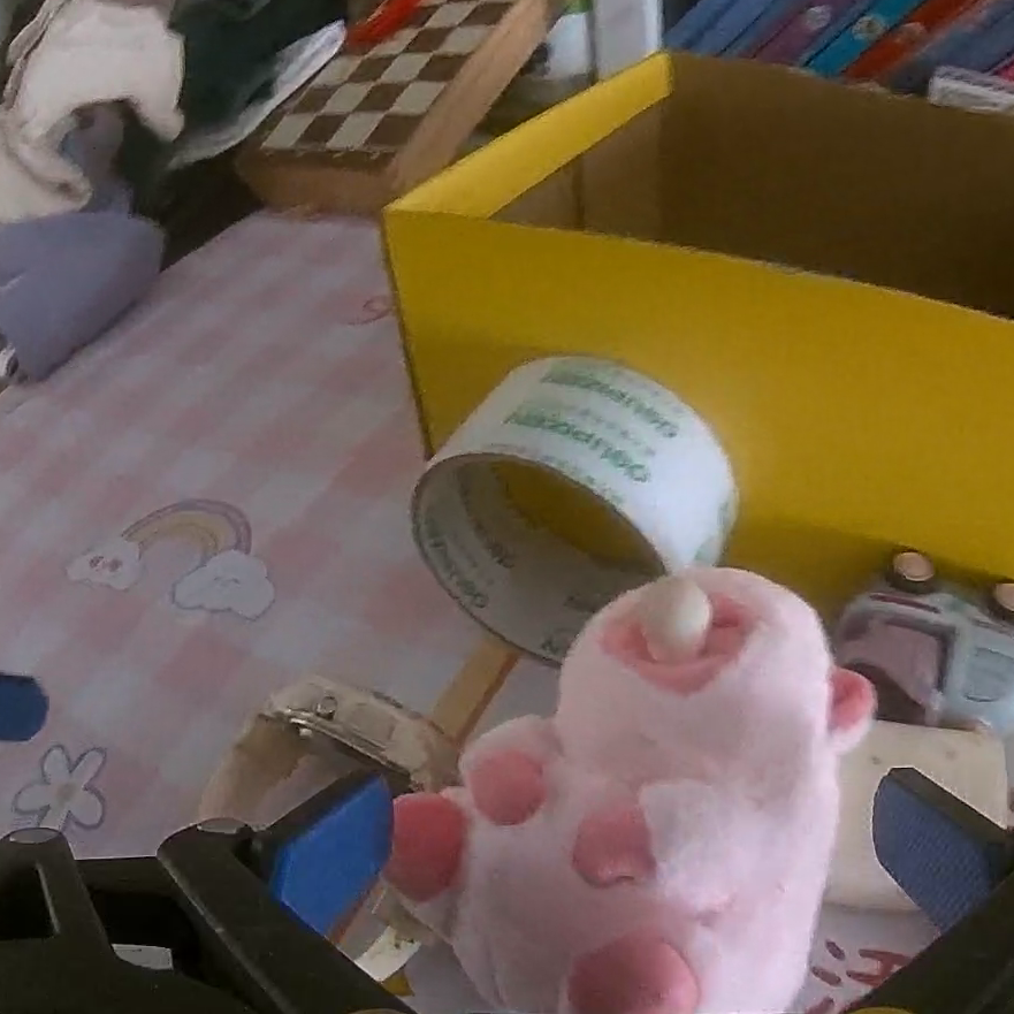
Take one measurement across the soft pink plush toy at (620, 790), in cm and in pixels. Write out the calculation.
Physical size ≈ 7.4 cm
Opposite edges: (464, 751), (836, 846)
Size in the image = sqrt((836 - 464)^2 + (846 - 751)^2) = 384 px
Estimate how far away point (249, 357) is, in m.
0.39
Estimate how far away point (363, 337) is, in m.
0.39
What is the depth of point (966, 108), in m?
0.31
